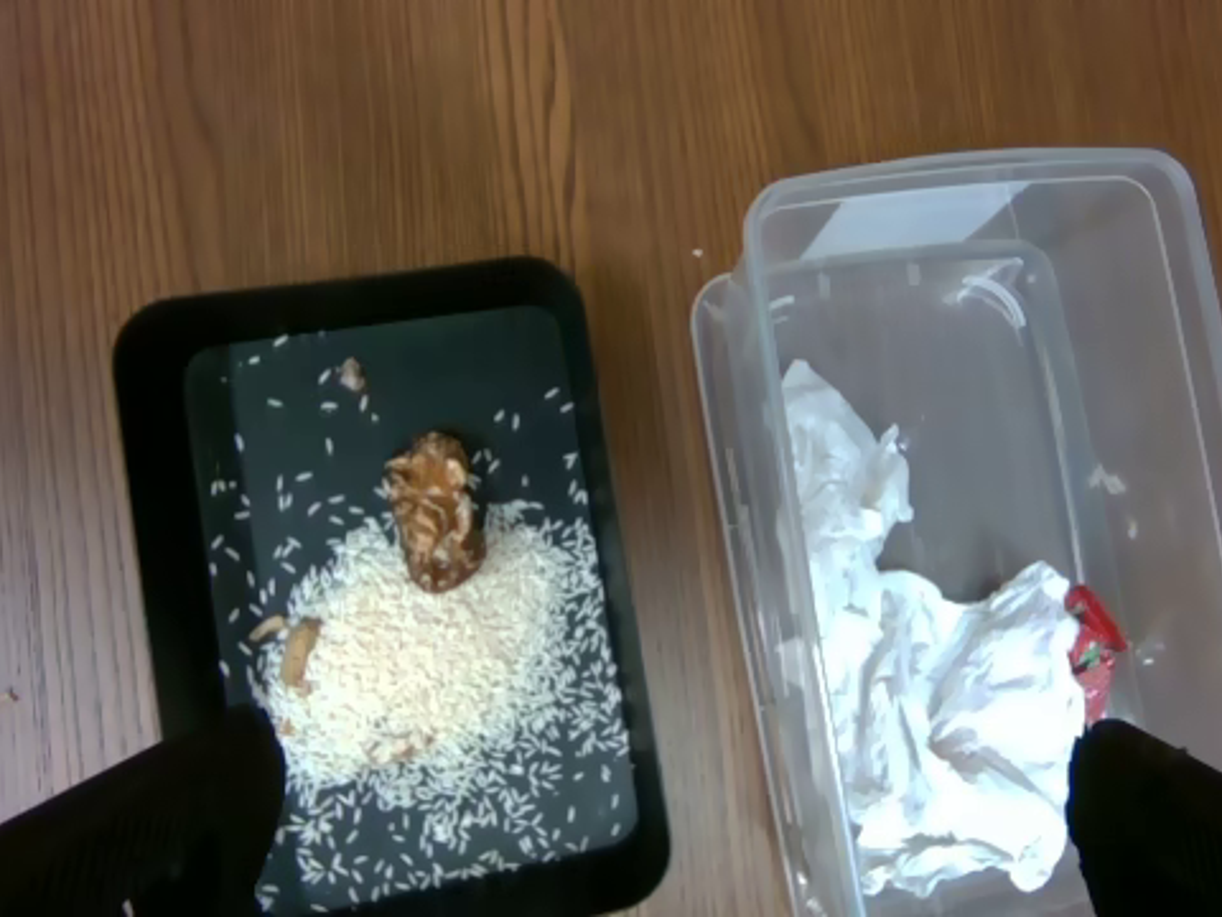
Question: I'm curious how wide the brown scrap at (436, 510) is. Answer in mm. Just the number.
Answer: 35

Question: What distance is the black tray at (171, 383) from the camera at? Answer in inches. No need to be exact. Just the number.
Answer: 14

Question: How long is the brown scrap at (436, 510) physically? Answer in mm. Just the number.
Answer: 65

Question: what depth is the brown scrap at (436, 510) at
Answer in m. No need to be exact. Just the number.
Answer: 0.35

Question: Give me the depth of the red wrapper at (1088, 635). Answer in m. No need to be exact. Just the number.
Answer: 0.36

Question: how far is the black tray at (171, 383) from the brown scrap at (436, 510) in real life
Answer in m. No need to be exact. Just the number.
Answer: 0.13

